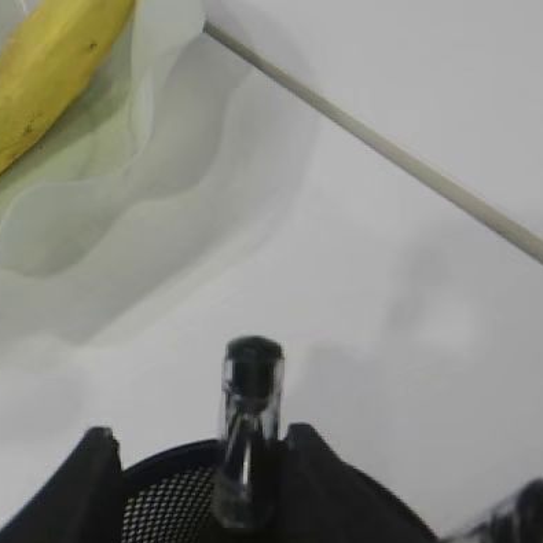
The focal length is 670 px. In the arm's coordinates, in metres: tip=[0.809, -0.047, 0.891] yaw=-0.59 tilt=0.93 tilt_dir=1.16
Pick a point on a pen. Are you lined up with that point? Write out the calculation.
Pen: at (250, 414)
Spot straight below the gripper: (269, 538)
Gap right in the picture ≈ 0.013 m, after correcting for the viewing angle (in raw pixels, the point is left of the landing spot)
Gap up in the picture ≈ -0.001 m
Picture right, in the arm's axes = (cos(yaw), sin(yaw)) = (cos(-0.59), sin(-0.59)) = (0.831, -0.556)
Picture up, in the arm's axes = (-sin(yaw), cos(yaw)) = (0.556, 0.831)
Move = gap right × picture right + gap up × picture up = 0.013 × (0.831, -0.556) + (-0.001) × (0.556, 0.831) = (0.010, -0.008) m
New position = tip + move = (0.809, -0.047) + (0.010, -0.008) = (0.819, -0.055) m
Distance to move = √(0.010² + (-0.008)²) = 0.013 m
Lined up (within 0.02 m)? 0.013 < 0.02, so yes
